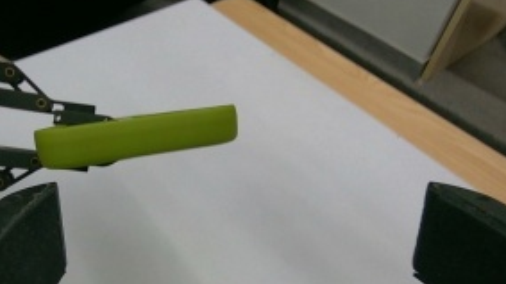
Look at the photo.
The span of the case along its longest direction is 7.0 centimetres.
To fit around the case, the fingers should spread 1.4 centimetres.
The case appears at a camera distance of 13.4 centimetres.
